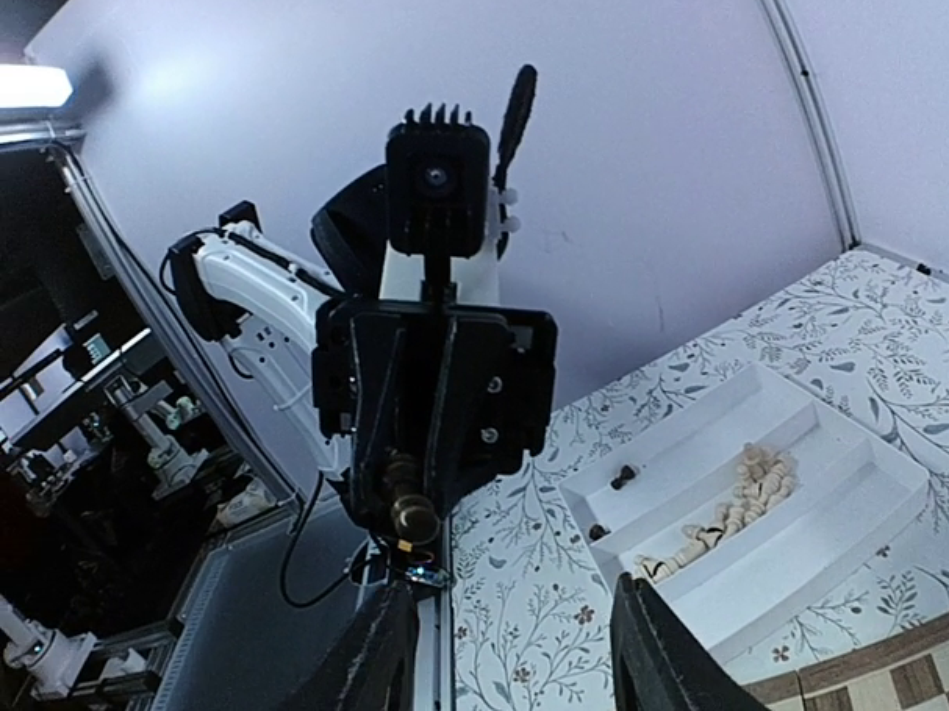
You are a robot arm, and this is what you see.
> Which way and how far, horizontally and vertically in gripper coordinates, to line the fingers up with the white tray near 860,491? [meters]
0.306 to the right, 0.194 down
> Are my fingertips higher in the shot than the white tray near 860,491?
no
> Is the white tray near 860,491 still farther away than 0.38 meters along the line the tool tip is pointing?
no
